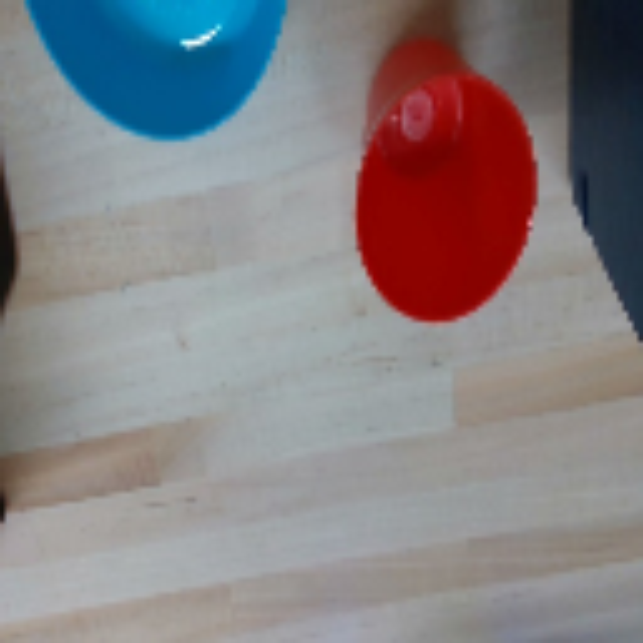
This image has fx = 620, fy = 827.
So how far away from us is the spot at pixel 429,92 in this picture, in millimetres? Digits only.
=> 331
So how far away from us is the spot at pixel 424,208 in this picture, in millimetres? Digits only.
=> 318
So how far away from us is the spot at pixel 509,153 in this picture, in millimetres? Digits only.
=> 283
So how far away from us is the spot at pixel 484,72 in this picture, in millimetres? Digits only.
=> 321
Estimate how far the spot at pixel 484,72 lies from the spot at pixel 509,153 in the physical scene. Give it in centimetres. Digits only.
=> 5
